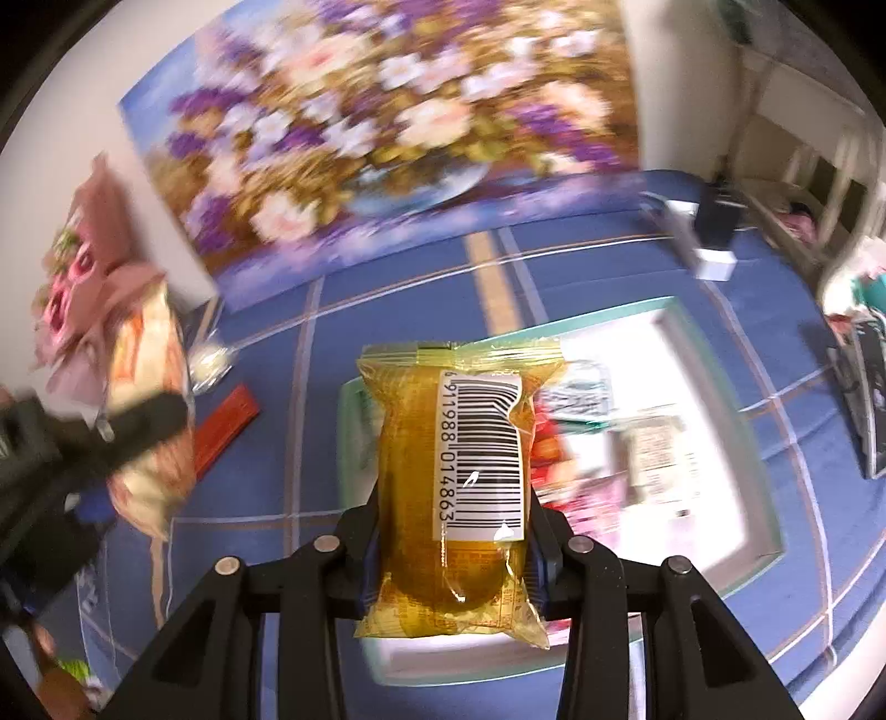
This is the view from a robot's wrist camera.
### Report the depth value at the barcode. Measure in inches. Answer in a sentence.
The camera is 3.3in from the barcode.

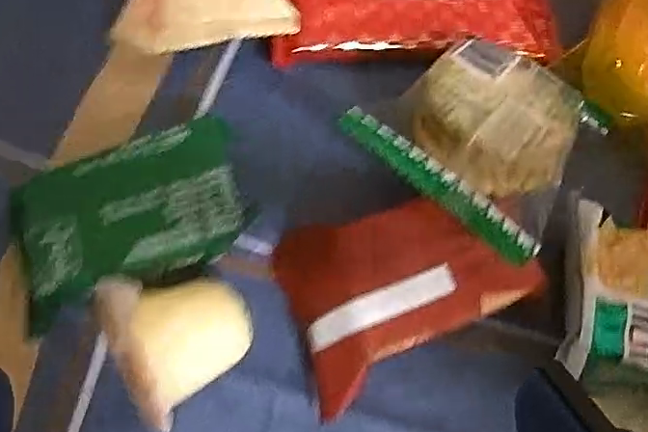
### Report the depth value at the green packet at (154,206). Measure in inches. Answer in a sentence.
The camera is 6.9in from the green packet at (154,206).

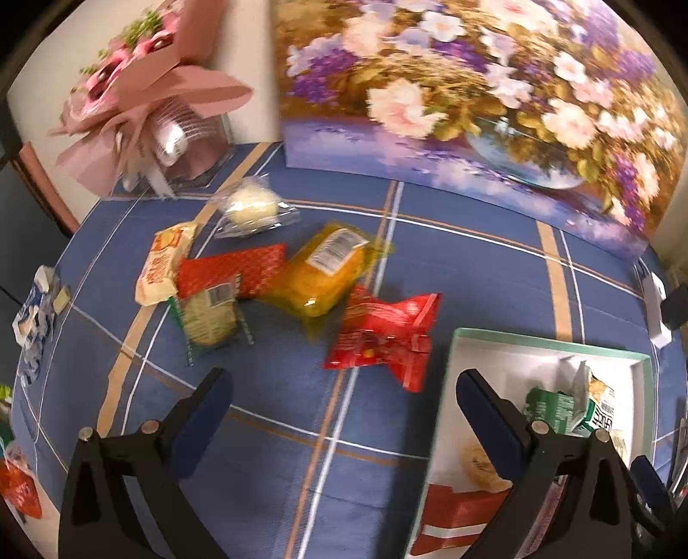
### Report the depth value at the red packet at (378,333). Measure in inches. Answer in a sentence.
The camera is 6.4in from the red packet at (378,333).

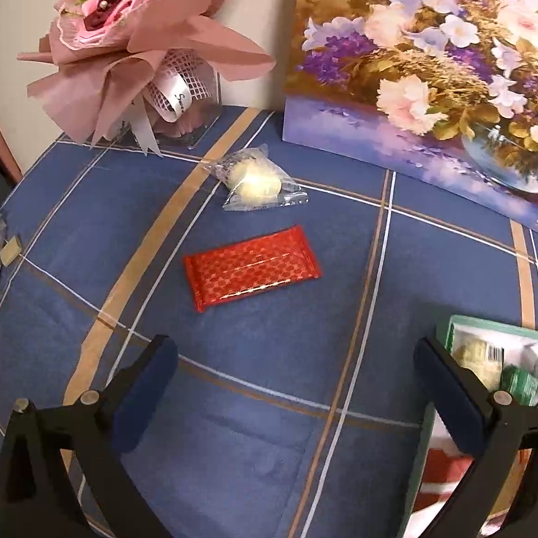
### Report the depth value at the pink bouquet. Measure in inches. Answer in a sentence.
The camera is 6.6in from the pink bouquet.

